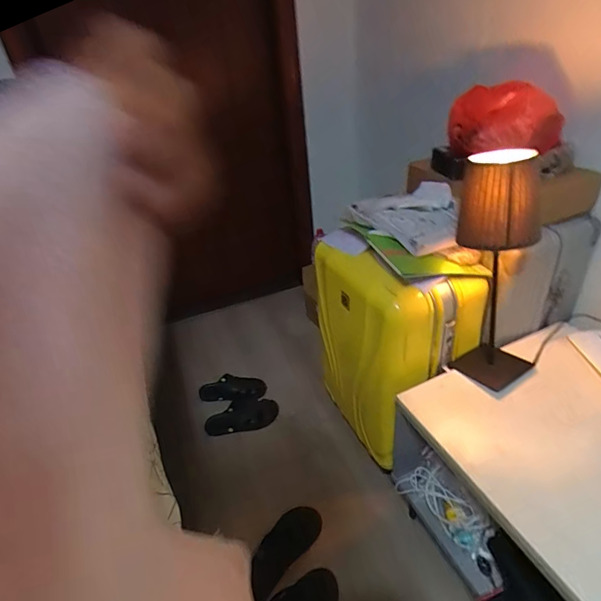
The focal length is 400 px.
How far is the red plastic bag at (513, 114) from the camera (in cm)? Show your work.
Opposite edges: (447, 122), (564, 117)
True span ≈ 25.9 cm
Apparent span = √((564 − 447)² + (122 − 117)²) = 117 px
Distance = focal length × true span ÷ apparent span = 400 × 25.9 ÷ 117 = 88.5 cm
